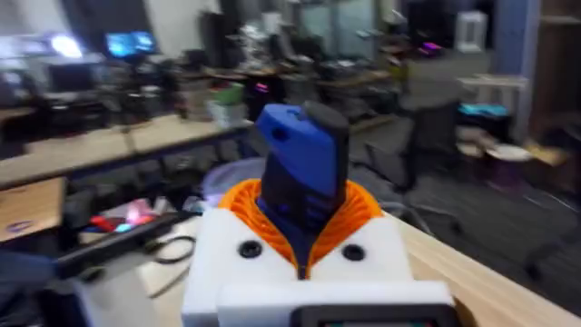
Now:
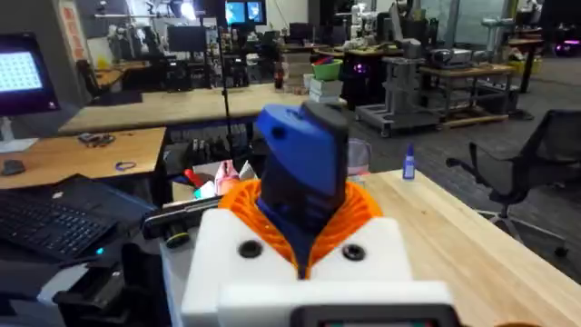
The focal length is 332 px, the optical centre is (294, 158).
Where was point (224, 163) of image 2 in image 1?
[136, 203]
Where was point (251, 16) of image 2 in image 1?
[139, 47]
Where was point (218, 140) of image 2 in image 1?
[126, 181]
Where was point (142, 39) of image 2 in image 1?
[13, 83]
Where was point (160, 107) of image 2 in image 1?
[53, 156]
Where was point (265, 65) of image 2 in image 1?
[165, 97]
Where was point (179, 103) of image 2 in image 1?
[75, 148]
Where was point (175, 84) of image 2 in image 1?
[66, 129]
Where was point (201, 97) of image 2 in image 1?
[100, 139]
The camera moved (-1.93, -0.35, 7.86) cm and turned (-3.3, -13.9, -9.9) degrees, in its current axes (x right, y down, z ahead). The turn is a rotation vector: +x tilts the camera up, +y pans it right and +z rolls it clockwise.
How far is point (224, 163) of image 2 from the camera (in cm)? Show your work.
In image 1: (136, 203)
Lens distortion: small
With the camera's turn undone = (136, 203) rotated by (3.3, 13.9, 9.9) degrees = (223, 162)
Disparity in x = 223 - 224 = -1 px, too small to triangulate
Estimated depth ~ 117.3 cm
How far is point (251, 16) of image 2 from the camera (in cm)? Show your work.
In image 1: (139, 47)
Lens distortion: small
With the camera's turn undone = (139, 47) rotated by (3.3, 13.9, 9.9) degrees = (247, 17)
Disparity in x = 247 - 251 = -4 px, too small to triangulate
Estimated depth ~ 456.8 cm
